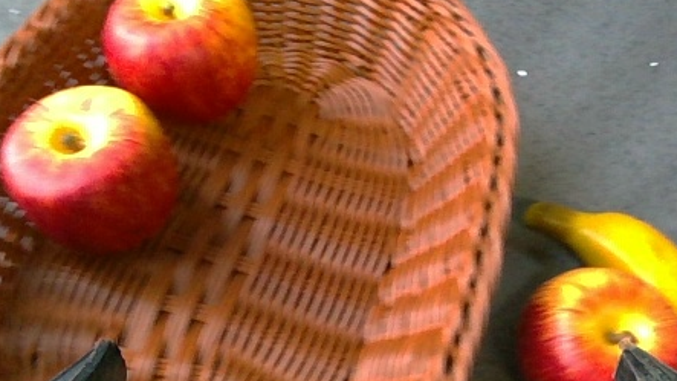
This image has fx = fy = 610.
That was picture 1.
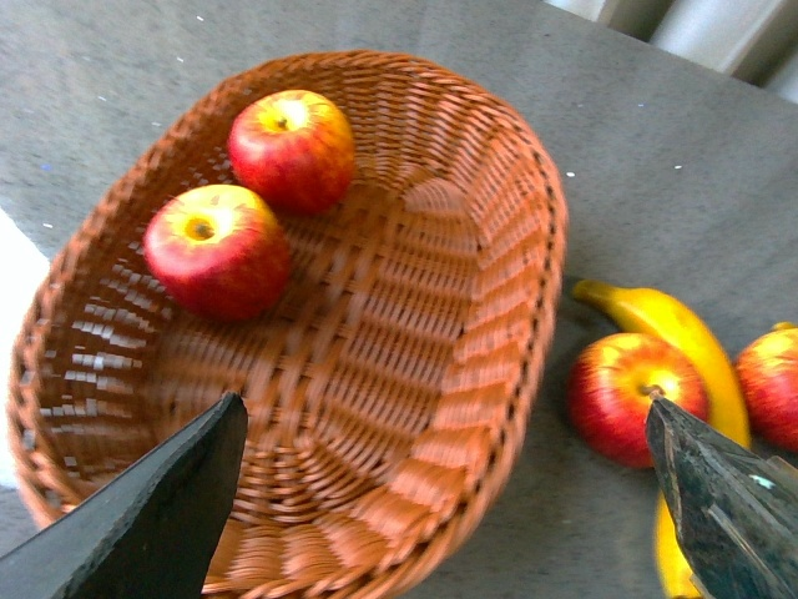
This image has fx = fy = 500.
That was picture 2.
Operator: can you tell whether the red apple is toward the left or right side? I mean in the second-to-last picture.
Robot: Left.
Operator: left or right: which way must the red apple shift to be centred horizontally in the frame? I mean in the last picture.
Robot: Right.
